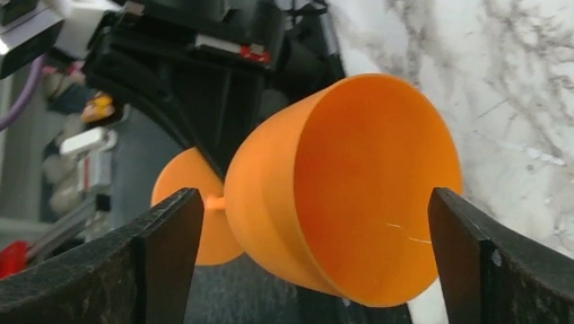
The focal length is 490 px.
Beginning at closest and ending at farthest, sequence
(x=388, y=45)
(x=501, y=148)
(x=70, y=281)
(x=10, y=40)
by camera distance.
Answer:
(x=70, y=281) < (x=10, y=40) < (x=501, y=148) < (x=388, y=45)

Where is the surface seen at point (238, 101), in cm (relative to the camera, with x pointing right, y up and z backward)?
(-3.1, 4.0, -32.3)

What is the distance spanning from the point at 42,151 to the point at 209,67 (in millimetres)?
2397

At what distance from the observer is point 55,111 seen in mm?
2636

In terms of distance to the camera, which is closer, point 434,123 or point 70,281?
point 70,281

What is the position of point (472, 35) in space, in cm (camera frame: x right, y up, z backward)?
(18.0, 12.2, -45.2)

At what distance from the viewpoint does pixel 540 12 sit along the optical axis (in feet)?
1.342

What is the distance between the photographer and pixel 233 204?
199 millimetres

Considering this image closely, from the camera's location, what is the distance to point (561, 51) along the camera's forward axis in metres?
0.390

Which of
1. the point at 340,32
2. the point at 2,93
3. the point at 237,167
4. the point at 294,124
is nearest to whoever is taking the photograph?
the point at 294,124

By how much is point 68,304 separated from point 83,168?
90.4 cm

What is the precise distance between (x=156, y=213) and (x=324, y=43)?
0.499m

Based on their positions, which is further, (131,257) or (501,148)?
(501,148)

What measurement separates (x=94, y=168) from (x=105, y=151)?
0.115ft

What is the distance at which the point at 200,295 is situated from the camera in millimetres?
653

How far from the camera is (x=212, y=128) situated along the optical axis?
0.313 metres

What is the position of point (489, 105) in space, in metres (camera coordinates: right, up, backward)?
(0.184, 0.051, -0.427)

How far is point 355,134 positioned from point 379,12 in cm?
38.6

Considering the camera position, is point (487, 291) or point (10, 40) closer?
point (487, 291)

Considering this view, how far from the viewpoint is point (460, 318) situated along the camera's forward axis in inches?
4.44

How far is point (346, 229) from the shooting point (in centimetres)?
20.5

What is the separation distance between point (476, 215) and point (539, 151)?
0.322m

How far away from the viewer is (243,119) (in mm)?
324
